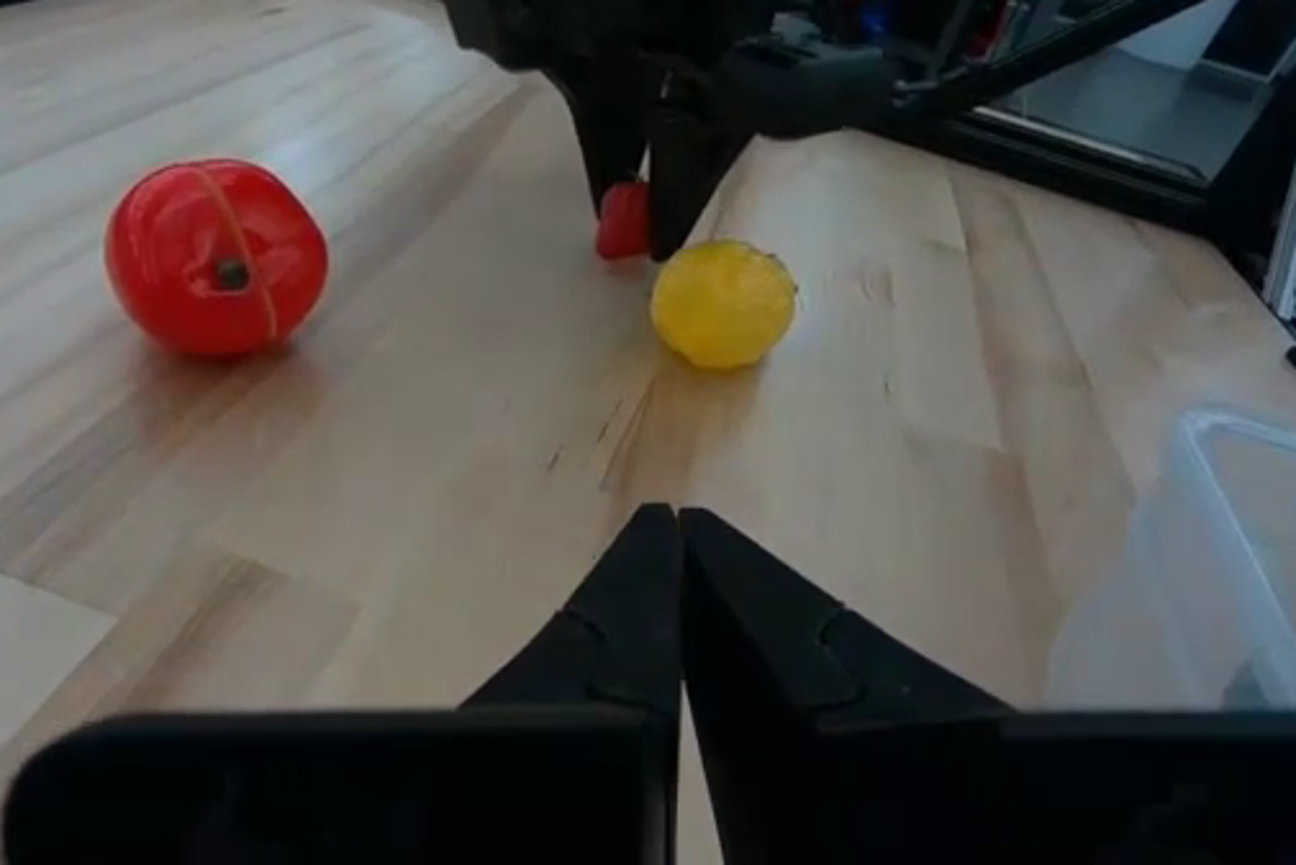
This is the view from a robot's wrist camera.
(1) I need the yellow fruit located at <724, 291> at the red tomato located at <216, 247>. Do I move it left or right in the picture?
Solution: left
(2) Does the yellow fruit located at <724, 291> measure more than 12 cm in width?
Solution: No.
